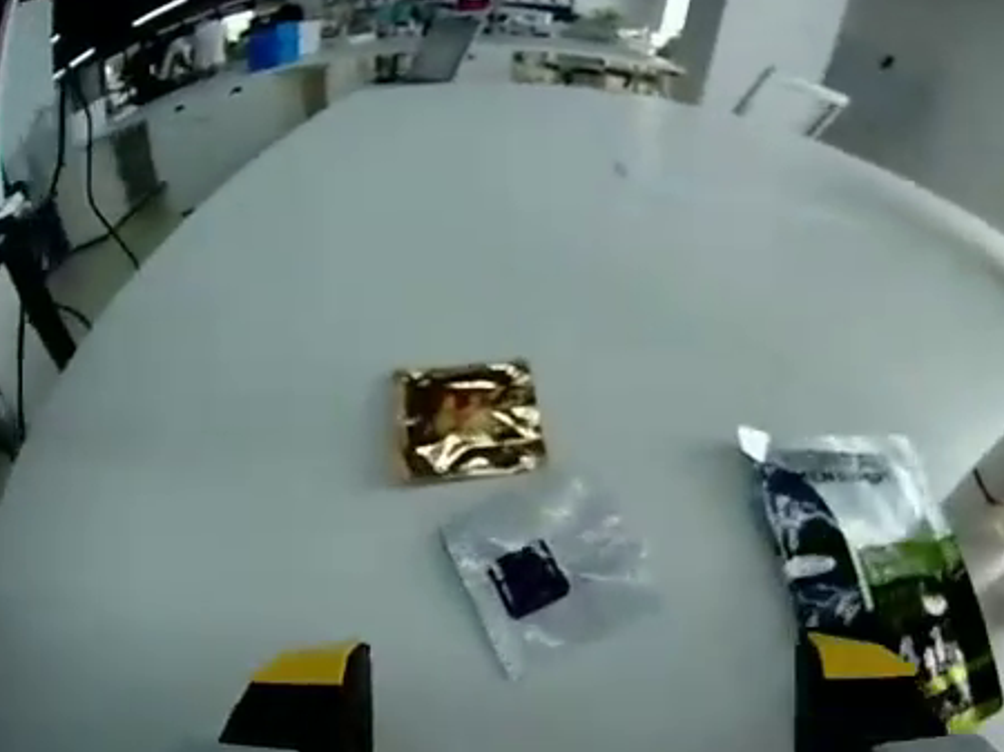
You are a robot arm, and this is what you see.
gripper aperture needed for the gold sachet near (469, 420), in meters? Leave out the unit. 0.059
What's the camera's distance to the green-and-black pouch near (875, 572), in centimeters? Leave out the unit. 16.3
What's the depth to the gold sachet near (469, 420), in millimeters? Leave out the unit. 194
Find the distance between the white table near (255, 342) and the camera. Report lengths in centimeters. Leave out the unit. 21.2
